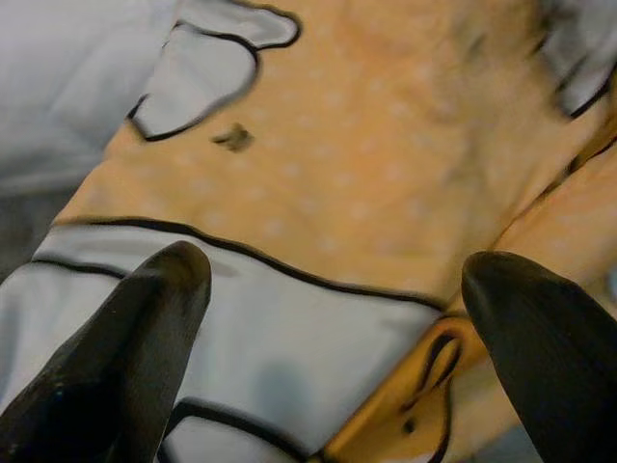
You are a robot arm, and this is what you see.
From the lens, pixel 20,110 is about 0.316 meters away.
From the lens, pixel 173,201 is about 0.189 meters away.
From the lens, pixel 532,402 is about 0.077 meters away.
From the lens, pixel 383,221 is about 0.196 meters away.
